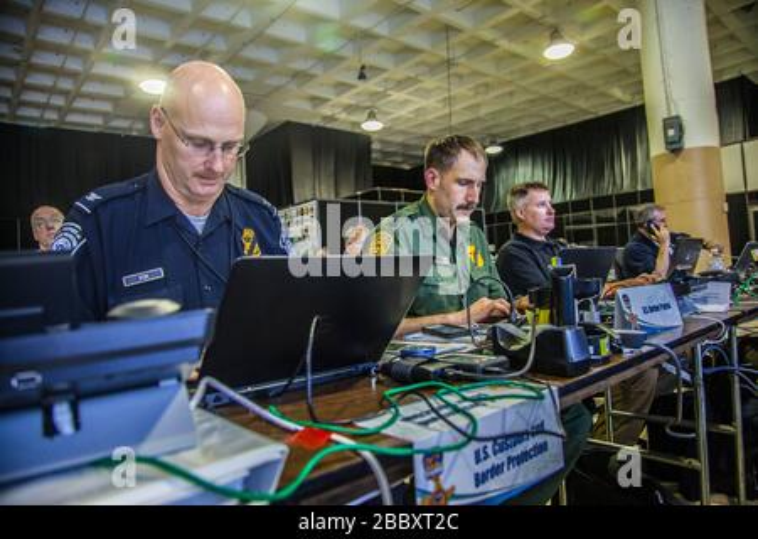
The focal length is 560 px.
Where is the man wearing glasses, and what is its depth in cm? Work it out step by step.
Location: (174, 208)
Opposite edges: (100, 319), (238, 90)
Apparent size = sqrt((238 - 100)**2 + (319 - 90)**2) = 267 px
Physical size ~ 56.2 cm
Distance from the camera = focal length * physical size / apparent size = 560 * 56.2 / 267 = 117.9 cm
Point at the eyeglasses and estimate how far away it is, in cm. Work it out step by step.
Location: (208, 144)
Opposite edges: (160, 112), (241, 155)
Apparent size = sqrt((241 - 160)**2 + (155 - 112)**2) = 92 px
Physical size ~ 19.0 cm
Distance from the camera = focal length * physical size / apparent size = 560 * 19.0 / 92 = 115.7 cm
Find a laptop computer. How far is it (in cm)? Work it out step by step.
Location: (292, 310)
Opposite edges: (204, 354), (425, 275)
Apparent size = sqrt((425 - 204)**2 + (354 - 275)**2) = 235 px
Physical size ~ 34.6 cm
Distance from the camera = focal length * physical size / apparent size = 560 * 34.6 / 235 = 82.5 cm
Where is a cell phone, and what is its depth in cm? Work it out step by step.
Location: (445, 330)
Opposite edges: (421, 330), (467, 330)
Apparent size = 467 - 421 = 46 px
Physical size ~ 10.2 cm
Distance from the camera = focal length * physical size / apparent size = 560 * 10.2 / 46 = 124.2 cm
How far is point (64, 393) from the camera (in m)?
0.531
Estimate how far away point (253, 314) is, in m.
0.768
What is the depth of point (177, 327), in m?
0.555
